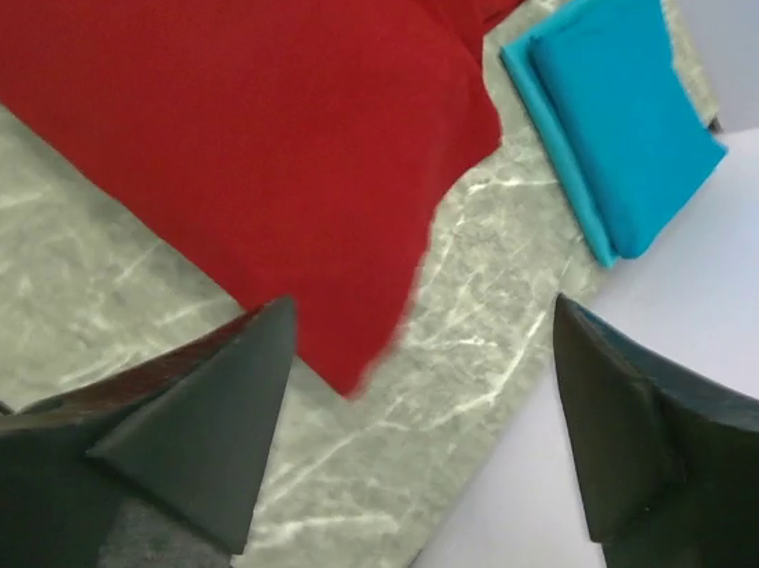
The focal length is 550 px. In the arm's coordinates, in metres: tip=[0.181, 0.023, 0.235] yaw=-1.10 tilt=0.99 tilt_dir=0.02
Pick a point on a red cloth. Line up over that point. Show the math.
Red cloth: pixel (261, 78)
Where the gripper would land: (233, 264)
Offset right in the picture: about 0.020 m
Offset up in the picture: about 0.121 m
Picture right, in the arm's axes = (cos(yaw), sin(yaw)) = (cos(-1.10), sin(-1.10)) = (0.454, -0.891)
Picture up, in the arm's axes = (-sin(yaw), cos(yaw)) = (0.891, 0.454)
Move = offset right * picture right + offset up * picture up = 0.020 * (0.454, -0.891) + 0.121 * (0.891, 0.454) = (0.117, 0.037) m
New position = tip + move = (0.181, 0.023) + (0.117, 0.037) = (0.298, 0.060) m
Distance to move = sqrt(0.117^2 + 0.037^2) = 0.123 m
Lined up already (within 0.02 m)? 0.123 >= 0.02, so no
